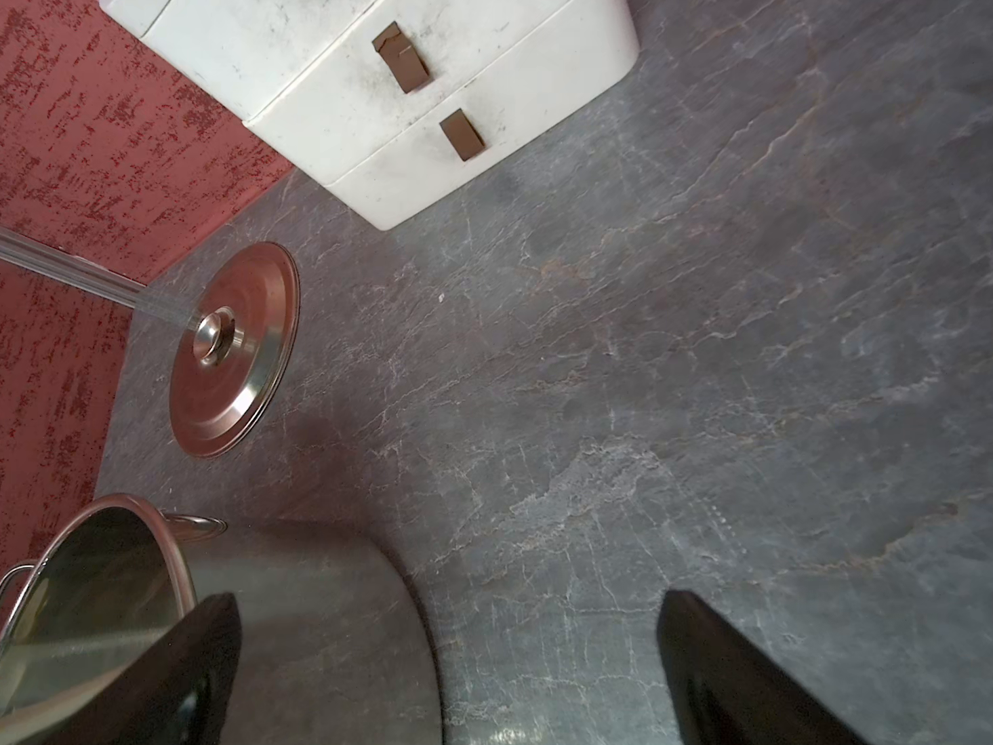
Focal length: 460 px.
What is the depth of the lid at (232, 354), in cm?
53.2
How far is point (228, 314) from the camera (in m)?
0.572
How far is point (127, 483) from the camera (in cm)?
63.8
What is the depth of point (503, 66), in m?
0.323
